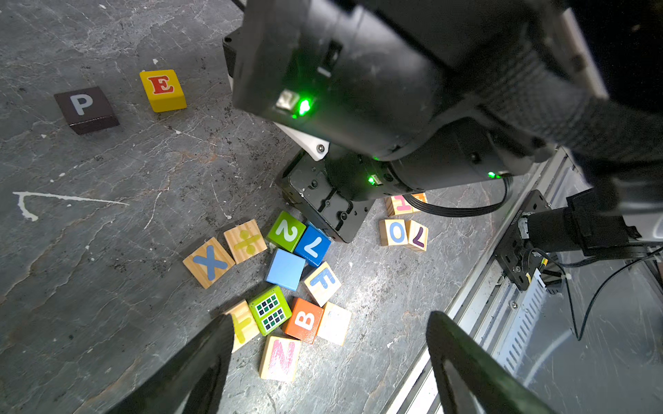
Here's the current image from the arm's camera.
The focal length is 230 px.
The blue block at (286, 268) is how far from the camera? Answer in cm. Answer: 22.1
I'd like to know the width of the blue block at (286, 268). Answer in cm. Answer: 3.0
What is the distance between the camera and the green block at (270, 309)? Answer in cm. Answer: 20.2
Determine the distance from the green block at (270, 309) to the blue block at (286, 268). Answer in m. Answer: 0.036
